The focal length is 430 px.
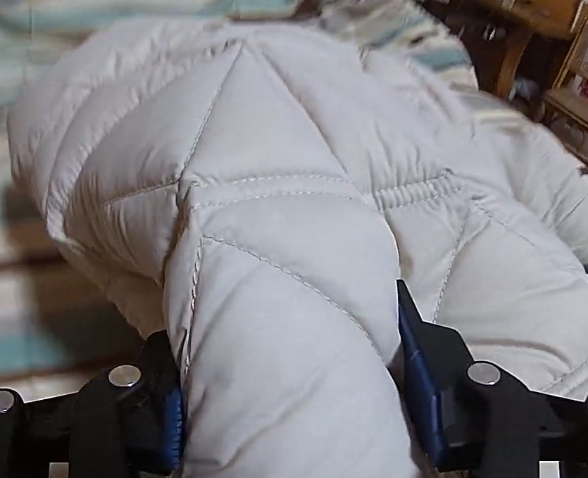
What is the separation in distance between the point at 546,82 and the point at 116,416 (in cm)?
197.5

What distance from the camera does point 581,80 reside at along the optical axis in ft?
4.883

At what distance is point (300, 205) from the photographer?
10.7 centimetres

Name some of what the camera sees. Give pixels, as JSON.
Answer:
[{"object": "pale grey quilted puffer jacket", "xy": [275, 165]}]

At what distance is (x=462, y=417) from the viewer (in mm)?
72

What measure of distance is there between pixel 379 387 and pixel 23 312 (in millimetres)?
229

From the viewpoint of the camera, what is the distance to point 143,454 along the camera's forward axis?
0.223 feet

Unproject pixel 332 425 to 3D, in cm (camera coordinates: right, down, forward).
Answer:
(0.7, 3.3, 7.2)

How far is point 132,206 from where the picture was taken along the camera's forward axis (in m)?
0.116

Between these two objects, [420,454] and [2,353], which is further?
[2,353]

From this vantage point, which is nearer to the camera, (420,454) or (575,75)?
(420,454)

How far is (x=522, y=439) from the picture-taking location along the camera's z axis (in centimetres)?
6.0

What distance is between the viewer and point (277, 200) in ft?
0.349

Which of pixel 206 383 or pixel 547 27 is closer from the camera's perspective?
pixel 206 383

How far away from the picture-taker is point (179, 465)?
0.075 meters

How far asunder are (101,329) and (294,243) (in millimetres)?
183

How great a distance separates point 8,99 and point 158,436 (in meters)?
0.490

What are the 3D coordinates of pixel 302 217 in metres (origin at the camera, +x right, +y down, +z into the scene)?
(0.002, -0.005, 0.104)
